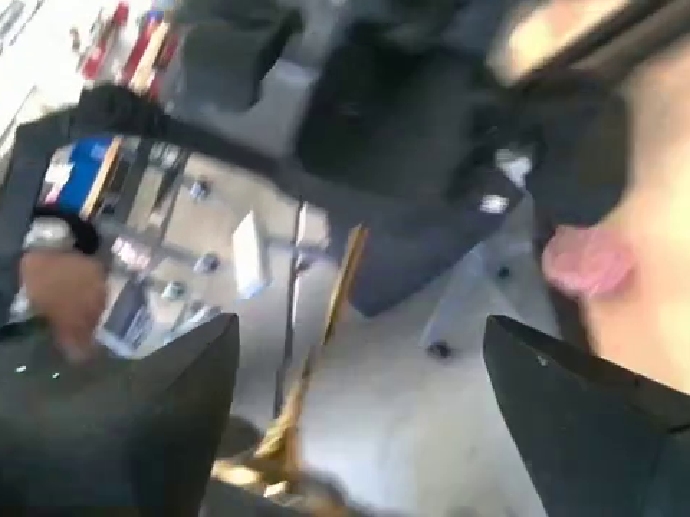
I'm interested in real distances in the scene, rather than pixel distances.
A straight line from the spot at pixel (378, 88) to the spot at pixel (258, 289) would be 3 feet long.
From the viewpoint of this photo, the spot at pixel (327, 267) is 8 feet away.
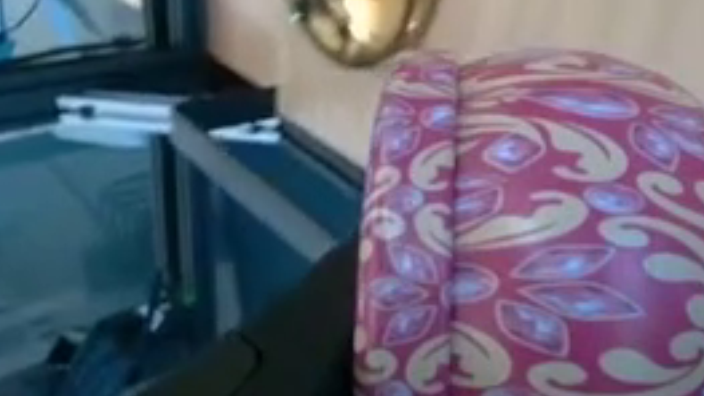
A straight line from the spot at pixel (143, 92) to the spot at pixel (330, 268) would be 2 feet long.
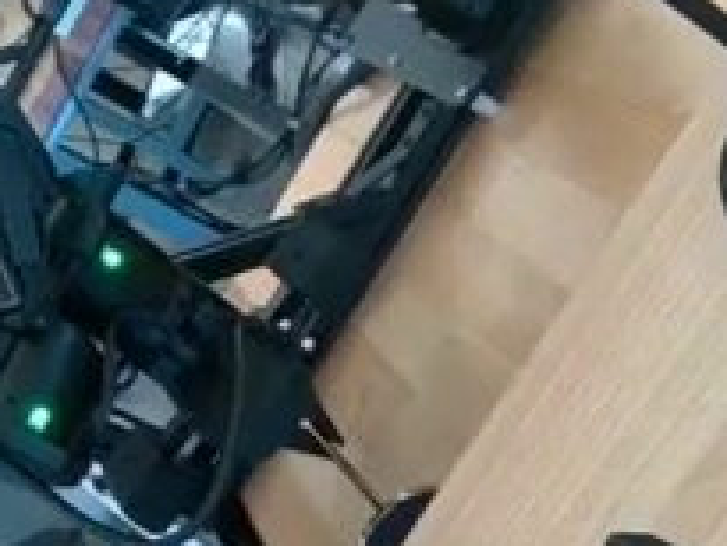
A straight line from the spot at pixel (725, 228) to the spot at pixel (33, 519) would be 4 feet long.
